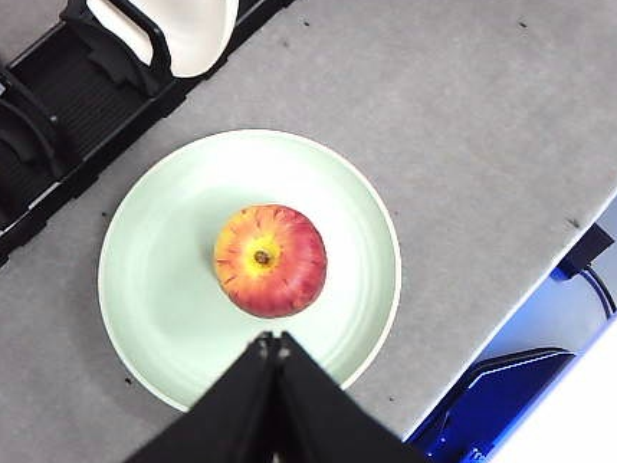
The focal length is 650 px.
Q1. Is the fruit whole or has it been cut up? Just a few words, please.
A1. Whole and uncut

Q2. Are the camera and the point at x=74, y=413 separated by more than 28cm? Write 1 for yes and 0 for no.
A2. 1

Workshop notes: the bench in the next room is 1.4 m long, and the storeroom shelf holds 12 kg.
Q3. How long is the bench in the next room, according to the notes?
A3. The bench in the next room is 1.4 m long.

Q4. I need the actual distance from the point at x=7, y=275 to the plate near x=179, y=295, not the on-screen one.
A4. About 12.6cm.

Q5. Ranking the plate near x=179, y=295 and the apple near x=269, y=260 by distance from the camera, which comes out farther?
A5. It would be the plate.

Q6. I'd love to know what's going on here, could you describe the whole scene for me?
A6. A red and yellow apple sits on a pale green plate on a grey surface, with dark gripper fingers reaching in from the bottom edge. At the upper left there is a black rack holding a whitish dish. Something bright blue and a black cable show beyond the surface's edge at the lower right.

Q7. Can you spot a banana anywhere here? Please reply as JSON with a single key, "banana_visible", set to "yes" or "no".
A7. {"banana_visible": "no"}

